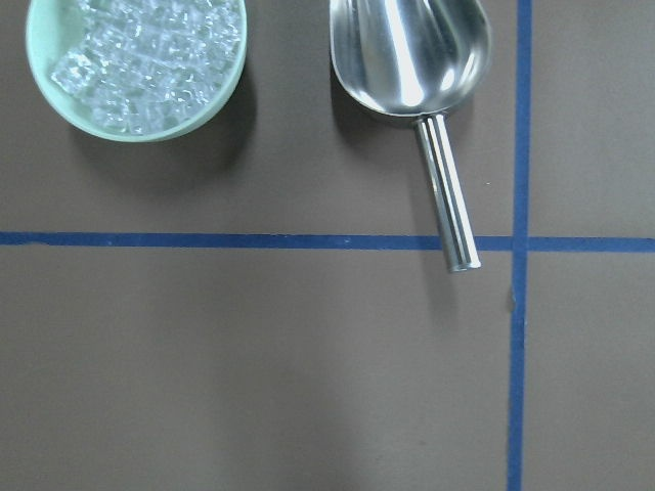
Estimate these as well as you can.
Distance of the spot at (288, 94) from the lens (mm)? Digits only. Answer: 333
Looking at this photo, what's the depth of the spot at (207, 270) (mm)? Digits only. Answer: 337
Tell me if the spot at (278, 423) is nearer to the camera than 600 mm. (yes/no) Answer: yes
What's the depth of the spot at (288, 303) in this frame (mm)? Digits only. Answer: 333
